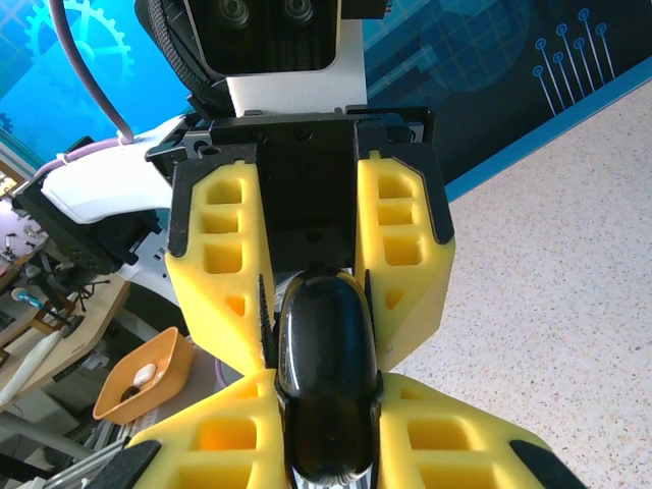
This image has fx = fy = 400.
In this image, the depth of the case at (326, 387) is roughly 7 centimetres.
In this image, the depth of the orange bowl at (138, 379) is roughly 95 centimetres.
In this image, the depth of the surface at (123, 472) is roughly 5 centimetres.
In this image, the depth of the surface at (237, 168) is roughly 13 centimetres.
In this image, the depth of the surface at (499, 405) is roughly 44 centimetres.
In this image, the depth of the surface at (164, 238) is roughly 47 centimetres.
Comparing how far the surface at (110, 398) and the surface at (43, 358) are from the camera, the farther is the surface at (43, 358).
